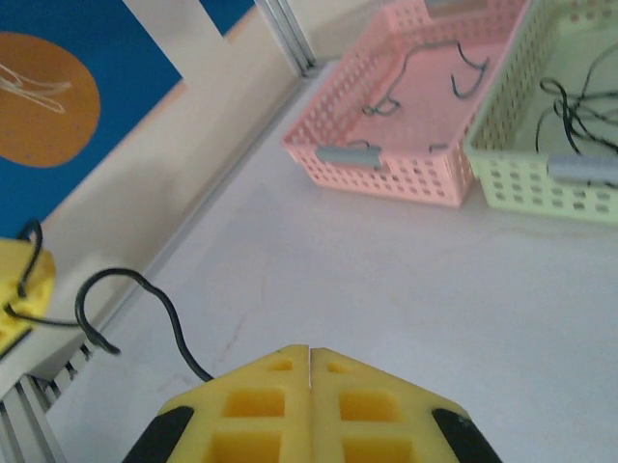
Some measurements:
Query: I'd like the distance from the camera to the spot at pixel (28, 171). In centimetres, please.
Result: It's 49.5 centimetres away.
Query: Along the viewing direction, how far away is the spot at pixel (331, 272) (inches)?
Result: Looks like 15.8 inches.
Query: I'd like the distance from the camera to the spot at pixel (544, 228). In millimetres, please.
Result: Roughly 323 millimetres.
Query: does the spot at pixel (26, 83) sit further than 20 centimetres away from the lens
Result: Yes
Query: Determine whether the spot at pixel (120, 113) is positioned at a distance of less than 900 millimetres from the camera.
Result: Yes
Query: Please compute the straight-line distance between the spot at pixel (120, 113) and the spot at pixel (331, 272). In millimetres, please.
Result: Close to 407 millimetres.
